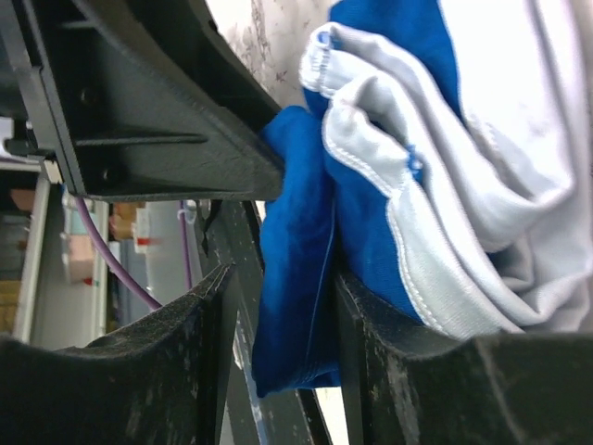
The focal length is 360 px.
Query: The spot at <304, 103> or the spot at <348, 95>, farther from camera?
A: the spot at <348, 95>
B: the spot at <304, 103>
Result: B
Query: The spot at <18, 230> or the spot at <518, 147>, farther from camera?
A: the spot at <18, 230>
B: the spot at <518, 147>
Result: A
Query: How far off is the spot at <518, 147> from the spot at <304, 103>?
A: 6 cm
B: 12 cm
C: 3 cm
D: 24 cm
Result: B
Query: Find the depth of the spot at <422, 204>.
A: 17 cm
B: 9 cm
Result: B
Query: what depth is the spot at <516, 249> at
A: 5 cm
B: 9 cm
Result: B
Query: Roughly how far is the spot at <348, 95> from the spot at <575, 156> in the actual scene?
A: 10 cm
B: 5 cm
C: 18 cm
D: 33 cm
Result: B
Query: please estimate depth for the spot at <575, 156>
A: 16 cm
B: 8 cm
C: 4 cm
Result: B
